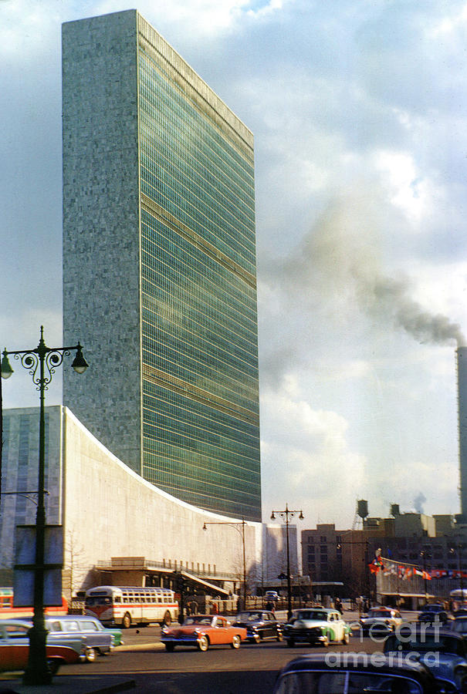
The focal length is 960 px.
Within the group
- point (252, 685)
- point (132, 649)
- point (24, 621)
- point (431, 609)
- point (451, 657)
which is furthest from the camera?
point (431, 609)

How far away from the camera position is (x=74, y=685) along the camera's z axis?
25.4 metres

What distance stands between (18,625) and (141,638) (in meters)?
25.4

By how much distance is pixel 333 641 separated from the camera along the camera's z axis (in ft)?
152

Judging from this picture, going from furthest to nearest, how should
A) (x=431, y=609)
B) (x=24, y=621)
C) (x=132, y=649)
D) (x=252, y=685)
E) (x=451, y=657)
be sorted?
(x=431, y=609)
(x=132, y=649)
(x=24, y=621)
(x=252, y=685)
(x=451, y=657)

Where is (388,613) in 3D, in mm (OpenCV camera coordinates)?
(9446, 16236, 58469)

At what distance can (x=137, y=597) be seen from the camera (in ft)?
238

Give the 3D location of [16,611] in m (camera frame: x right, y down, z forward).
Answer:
(-10.76, 13.16, 47.66)

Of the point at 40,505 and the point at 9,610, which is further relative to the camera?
the point at 9,610

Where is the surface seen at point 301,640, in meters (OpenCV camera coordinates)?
(3.14, 13.56, 44.34)

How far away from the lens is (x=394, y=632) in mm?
22516

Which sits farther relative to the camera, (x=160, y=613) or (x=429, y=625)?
(x=160, y=613)

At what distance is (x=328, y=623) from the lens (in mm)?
45375

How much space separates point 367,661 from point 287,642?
35.2m

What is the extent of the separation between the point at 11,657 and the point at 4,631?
89cm

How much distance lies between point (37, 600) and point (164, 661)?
10963mm

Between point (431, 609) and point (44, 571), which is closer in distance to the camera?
point (44, 571)

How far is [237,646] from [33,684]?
21.1m

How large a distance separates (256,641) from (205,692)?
28.3 meters

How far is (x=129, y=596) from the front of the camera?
70.6 m

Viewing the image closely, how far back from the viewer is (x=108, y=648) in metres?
39.2

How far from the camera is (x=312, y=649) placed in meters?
42.5

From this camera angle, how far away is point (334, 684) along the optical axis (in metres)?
11.5
